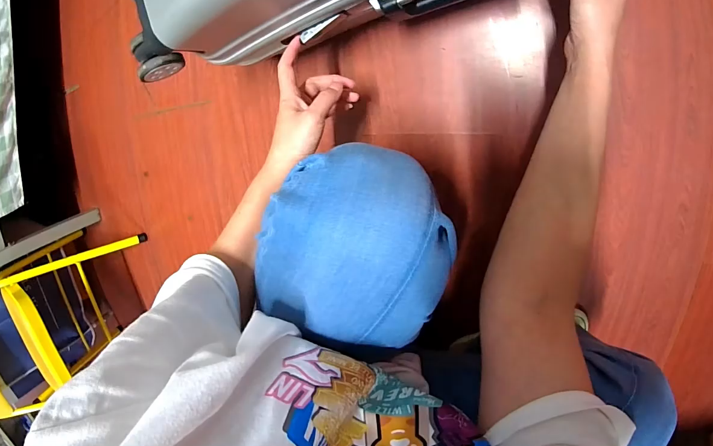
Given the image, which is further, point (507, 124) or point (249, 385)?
point (507, 124)

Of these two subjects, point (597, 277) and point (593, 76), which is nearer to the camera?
point (593, 76)

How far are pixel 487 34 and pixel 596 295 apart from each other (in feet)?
1.42

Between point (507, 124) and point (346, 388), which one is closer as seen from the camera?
point (346, 388)

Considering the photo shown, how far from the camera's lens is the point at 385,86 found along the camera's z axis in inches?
20.73

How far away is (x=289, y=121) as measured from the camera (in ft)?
1.18

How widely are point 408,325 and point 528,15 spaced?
0.43 metres

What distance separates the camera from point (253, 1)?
13.88 inches

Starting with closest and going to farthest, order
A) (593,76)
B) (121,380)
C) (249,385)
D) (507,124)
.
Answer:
1. (121,380)
2. (249,385)
3. (593,76)
4. (507,124)

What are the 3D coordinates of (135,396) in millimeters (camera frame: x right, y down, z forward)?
(-124, 102, 169)

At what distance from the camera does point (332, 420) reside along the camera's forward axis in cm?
21.1

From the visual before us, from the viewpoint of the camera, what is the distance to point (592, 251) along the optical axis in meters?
0.49

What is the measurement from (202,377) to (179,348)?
0.232 feet

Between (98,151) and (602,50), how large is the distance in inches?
45.53

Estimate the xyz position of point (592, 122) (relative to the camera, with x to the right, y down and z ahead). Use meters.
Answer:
(0.197, -0.079, 0.253)

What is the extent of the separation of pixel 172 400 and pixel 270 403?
6.8cm

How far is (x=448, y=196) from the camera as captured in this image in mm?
544

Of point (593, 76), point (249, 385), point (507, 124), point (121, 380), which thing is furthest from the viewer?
point (507, 124)

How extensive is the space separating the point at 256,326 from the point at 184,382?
0.07 metres

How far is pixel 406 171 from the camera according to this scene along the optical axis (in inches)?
9.61

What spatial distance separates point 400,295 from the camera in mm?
254

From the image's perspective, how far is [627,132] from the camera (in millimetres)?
409

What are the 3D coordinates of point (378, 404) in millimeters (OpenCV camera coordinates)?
(20, 141, 266)
